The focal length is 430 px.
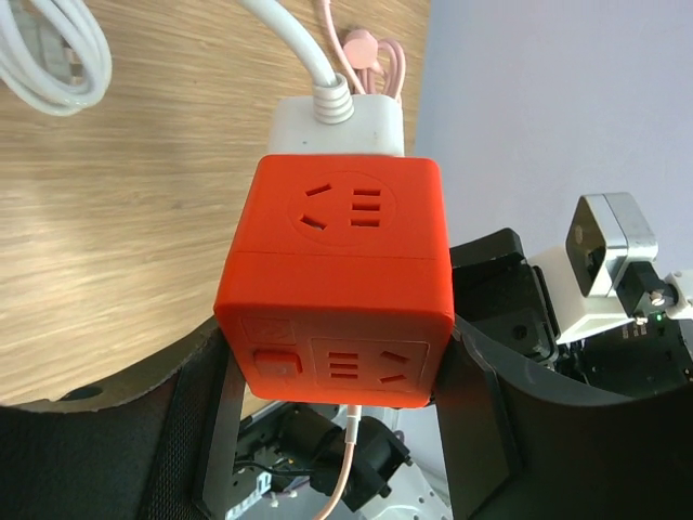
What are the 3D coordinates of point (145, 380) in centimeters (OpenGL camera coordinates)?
(-3.9, -2.3, -8.2)

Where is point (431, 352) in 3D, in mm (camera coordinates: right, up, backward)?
(22, -24, -111)

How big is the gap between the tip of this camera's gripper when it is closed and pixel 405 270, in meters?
0.049

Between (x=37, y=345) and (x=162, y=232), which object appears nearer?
(x=37, y=345)

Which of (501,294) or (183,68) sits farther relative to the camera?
(183,68)

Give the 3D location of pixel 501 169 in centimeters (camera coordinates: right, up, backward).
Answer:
(22.2, 13.3, -60.8)

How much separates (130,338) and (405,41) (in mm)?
469

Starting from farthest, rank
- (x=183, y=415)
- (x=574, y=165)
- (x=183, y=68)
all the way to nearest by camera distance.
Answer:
(x=574, y=165) > (x=183, y=68) > (x=183, y=415)

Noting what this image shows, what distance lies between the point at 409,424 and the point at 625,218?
2.283 ft

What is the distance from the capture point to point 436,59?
624 millimetres

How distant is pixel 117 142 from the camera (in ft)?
0.957

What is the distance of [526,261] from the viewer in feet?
0.840

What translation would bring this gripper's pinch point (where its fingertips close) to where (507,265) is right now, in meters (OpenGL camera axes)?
(0.096, 0.016, -0.096)

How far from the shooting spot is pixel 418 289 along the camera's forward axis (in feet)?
0.337

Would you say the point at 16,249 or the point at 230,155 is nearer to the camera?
the point at 16,249

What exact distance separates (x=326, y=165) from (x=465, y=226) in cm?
56.3

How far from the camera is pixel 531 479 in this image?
6.9cm

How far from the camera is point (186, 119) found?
32.9 centimetres

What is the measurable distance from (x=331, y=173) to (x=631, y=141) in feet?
1.749

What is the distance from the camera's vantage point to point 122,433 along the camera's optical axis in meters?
0.062

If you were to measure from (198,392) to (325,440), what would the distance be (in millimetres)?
417

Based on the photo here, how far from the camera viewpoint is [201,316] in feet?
1.277

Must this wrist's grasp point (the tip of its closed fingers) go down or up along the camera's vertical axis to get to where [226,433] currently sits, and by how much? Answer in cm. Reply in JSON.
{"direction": "down", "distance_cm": 2.9}

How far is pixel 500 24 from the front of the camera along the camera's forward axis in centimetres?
56.7

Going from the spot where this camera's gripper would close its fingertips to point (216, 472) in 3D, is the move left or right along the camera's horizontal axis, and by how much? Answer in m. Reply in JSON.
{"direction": "left", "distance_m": 0.030}

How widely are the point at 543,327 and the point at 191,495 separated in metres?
0.180

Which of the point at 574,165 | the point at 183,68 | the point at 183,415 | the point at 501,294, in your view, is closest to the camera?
the point at 183,415
